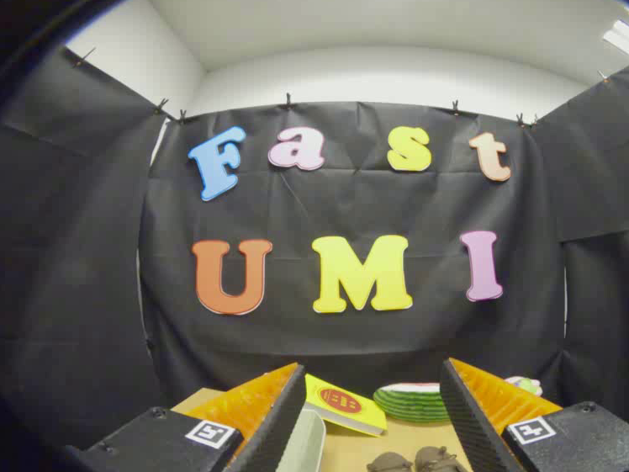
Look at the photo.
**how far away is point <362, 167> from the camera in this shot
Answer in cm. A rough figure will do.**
114

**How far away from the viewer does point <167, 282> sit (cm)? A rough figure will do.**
103

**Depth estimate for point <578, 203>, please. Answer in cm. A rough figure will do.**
78

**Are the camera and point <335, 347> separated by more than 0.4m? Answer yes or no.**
Yes

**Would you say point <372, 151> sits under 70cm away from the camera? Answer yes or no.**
No

